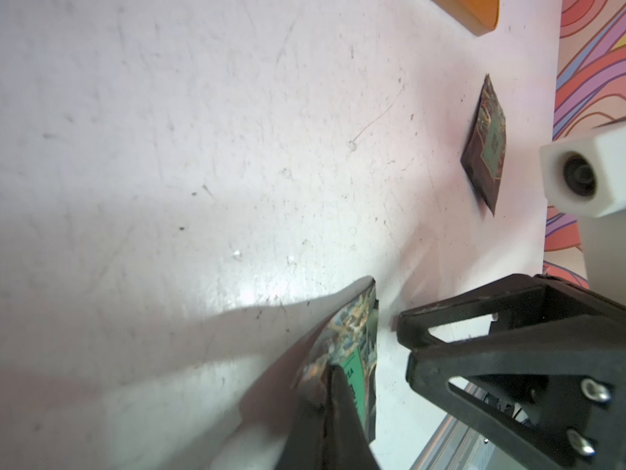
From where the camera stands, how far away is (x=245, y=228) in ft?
0.28

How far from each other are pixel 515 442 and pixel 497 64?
27.9 cm

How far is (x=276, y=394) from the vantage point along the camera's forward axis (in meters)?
0.10

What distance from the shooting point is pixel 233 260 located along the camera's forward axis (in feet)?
0.28

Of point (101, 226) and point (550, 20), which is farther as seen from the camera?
point (550, 20)

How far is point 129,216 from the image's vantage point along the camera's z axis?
0.07 m

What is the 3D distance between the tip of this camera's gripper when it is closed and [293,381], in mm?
15

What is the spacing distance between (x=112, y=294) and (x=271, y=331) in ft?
0.16

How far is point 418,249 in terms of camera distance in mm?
162

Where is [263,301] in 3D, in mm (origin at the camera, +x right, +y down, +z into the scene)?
(-17, 22, 94)

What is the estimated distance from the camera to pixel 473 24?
0.18 m

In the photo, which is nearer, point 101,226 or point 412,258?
point 101,226

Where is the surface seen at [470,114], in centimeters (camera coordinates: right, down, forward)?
(12.5, -9.0, 20.1)

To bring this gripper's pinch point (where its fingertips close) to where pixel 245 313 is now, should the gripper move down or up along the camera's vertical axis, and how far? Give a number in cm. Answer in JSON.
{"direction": "up", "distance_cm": 2.4}

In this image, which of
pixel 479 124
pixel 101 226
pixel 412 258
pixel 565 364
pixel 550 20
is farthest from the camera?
pixel 550 20

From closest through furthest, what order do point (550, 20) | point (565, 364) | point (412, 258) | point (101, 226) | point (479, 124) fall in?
point (101, 226), point (565, 364), point (412, 258), point (479, 124), point (550, 20)

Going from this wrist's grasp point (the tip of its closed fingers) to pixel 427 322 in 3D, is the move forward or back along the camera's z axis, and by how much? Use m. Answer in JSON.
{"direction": "forward", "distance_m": 0.044}

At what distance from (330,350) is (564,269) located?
27.17 inches

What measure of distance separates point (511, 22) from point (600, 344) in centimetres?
30.4

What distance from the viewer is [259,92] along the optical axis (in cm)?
8.4

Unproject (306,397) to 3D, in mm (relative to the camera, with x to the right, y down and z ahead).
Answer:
(-2, 44, 76)

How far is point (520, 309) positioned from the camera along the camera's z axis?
136 mm

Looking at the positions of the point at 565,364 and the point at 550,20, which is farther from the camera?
the point at 550,20

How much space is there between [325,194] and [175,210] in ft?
0.18

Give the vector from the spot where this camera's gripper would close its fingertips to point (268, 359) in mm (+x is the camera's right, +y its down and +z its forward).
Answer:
(-20, -6, 2)

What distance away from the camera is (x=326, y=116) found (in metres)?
0.10

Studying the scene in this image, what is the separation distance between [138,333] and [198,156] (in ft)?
0.15
